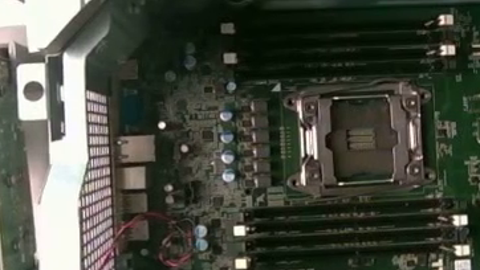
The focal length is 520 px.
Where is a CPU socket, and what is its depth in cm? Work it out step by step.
Pixel: (361, 131)
Edges: (299, 141), (421, 136)
Apparent span = sqrt((421 - 299)^2 + (141 - 136)^2) = 122 px
Physical span ≈ 8.4 cm
Distance from the camera = focal length * physical span / apparent span = 520 * 8.4 / 122 = 35.8 cm
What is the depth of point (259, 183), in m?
0.354
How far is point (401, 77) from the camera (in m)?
0.362
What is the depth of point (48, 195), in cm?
21.0
